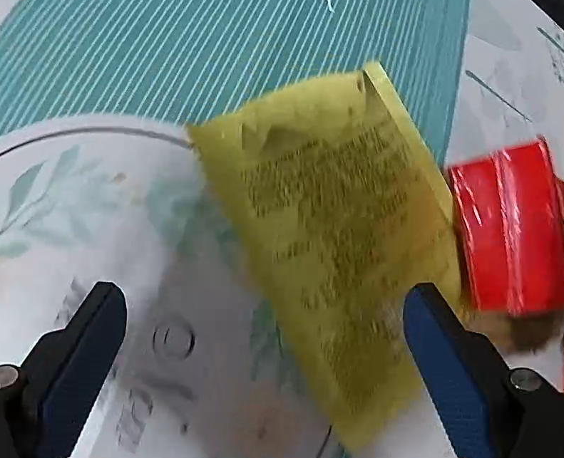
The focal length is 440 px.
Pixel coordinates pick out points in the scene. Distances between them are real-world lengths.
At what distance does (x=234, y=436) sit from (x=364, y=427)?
58 millimetres

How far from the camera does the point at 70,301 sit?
0.150 metres

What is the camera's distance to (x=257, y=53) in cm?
19.0

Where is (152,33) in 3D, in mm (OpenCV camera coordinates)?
(-57, -85, 174)

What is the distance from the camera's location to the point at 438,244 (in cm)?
18.1

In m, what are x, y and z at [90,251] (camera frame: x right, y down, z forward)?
(-0.072, 0.010, 0.155)

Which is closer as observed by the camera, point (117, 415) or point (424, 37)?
point (117, 415)

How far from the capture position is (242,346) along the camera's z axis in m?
0.171

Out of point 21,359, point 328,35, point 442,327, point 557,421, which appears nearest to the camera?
point 557,421

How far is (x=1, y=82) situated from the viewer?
0.485 feet

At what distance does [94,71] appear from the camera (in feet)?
0.536

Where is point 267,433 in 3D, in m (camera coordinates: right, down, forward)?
(-0.005, 0.086, 0.170)

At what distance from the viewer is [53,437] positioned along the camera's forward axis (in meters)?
0.070

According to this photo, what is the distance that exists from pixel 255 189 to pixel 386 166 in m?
0.051

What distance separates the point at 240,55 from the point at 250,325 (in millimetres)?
118

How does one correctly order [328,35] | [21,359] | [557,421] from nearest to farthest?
[557,421] < [21,359] < [328,35]

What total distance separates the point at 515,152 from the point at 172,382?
0.179m

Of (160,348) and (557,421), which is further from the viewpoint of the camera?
(160,348)

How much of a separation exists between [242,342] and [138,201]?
69mm

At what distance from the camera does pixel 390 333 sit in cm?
17.3

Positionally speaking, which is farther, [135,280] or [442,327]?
[135,280]

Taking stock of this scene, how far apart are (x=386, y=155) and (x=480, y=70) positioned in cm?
14.4

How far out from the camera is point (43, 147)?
0.153 meters
